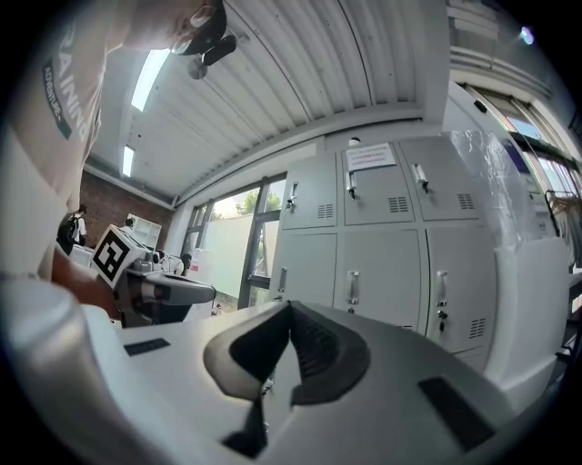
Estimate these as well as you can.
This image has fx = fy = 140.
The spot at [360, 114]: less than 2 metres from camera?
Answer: Yes
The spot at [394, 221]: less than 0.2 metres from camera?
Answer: No
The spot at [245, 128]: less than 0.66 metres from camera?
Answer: No
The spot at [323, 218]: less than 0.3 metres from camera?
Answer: No
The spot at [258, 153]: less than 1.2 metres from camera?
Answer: No
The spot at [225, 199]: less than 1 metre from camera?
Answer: No
